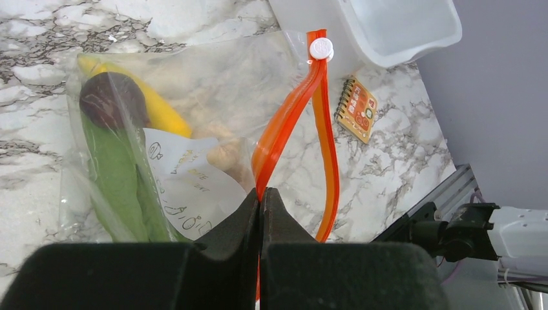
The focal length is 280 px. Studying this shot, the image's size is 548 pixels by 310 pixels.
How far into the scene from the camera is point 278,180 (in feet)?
1.340

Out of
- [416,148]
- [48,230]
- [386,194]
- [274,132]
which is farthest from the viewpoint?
[416,148]

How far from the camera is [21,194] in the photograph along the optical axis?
25.5cm

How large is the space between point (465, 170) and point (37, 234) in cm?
83.5

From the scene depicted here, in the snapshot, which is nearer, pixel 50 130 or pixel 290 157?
pixel 50 130

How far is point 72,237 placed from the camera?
0.881 feet

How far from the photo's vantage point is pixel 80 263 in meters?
0.033

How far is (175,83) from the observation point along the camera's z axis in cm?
35.6

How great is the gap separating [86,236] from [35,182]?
6.8 centimetres

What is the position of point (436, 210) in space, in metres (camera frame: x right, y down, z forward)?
(0.348, 0.113, 0.605)

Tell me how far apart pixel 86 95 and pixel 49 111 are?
0.136 feet

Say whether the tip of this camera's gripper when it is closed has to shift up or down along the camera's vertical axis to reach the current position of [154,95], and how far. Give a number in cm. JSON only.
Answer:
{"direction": "up", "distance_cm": 8.9}

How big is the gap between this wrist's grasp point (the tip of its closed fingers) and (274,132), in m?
0.037

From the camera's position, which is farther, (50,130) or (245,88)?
(245,88)

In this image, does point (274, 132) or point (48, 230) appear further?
point (48, 230)

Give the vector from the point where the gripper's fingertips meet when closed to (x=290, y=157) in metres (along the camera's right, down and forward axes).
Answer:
(0.028, -0.019, 0.277)

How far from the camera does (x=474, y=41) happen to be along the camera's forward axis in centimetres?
61.6

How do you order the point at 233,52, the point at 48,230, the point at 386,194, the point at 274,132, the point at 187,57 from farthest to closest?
the point at 386,194 → the point at 233,52 → the point at 187,57 → the point at 48,230 → the point at 274,132

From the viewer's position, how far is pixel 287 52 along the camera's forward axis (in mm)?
451

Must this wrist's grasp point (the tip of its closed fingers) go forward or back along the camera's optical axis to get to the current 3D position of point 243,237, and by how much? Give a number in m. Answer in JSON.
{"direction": "back", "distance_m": 0.066}

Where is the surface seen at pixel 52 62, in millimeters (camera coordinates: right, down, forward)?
(-232, -100, 286)

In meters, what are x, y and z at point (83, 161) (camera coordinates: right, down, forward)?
(-0.199, 0.003, 0.285)

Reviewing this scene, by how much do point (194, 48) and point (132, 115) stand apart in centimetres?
14.3

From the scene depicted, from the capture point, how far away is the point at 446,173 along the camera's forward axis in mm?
662

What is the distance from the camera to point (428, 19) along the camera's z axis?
1.698 ft

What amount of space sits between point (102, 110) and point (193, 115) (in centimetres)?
10.8
